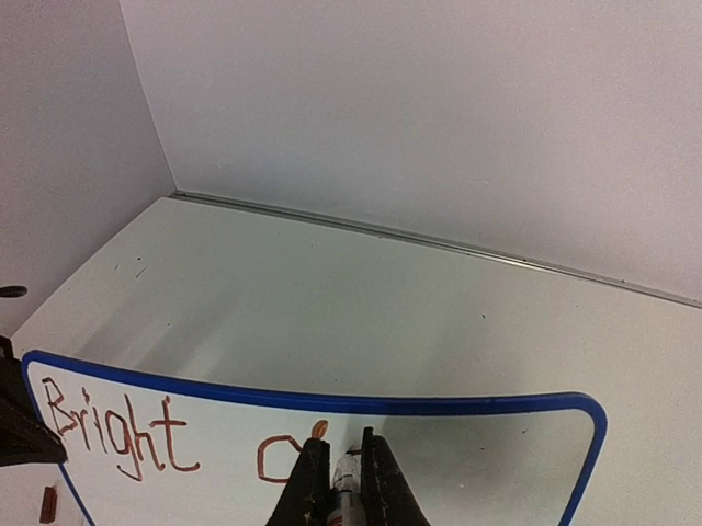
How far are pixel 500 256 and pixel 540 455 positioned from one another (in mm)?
398

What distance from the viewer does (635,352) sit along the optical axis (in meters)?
0.335

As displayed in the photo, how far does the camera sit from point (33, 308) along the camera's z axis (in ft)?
1.610

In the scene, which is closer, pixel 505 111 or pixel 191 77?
pixel 505 111

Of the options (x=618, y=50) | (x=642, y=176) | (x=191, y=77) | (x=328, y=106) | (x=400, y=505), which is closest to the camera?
(x=400, y=505)

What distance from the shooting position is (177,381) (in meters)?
0.145

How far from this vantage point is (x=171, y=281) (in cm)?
50.8

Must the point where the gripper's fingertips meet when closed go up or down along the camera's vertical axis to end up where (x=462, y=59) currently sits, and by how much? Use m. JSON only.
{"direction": "up", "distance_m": 0.279}

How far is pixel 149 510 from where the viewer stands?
0.554ft

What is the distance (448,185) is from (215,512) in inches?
17.53

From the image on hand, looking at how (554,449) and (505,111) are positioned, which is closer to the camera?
(554,449)

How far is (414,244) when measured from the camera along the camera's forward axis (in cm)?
51.4

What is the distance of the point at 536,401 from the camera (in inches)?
4.90

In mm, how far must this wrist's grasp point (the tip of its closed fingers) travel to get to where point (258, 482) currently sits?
83

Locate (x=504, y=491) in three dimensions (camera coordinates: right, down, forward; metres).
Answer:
(0.069, 0.098, 0.133)

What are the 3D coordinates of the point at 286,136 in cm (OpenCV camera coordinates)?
(-8.5, -19.3, 53.9)

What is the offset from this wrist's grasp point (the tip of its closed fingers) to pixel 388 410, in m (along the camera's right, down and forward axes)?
(0.015, 0.003, 0.040)

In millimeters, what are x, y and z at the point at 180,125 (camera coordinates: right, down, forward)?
(-300, -258, 621)

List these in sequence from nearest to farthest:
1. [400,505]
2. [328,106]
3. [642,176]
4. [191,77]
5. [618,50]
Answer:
[400,505], [618,50], [642,176], [328,106], [191,77]

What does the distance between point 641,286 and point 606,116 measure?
9.76 inches

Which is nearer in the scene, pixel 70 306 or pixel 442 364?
pixel 442 364

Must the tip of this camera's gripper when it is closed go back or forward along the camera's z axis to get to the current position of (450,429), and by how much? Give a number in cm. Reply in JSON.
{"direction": "forward", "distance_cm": 3.7}

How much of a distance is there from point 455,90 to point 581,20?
0.168 meters

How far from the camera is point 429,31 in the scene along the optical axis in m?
0.355

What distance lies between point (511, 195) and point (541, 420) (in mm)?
377

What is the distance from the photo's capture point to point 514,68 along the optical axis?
13.43 inches

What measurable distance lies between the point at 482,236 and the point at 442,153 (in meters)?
0.132
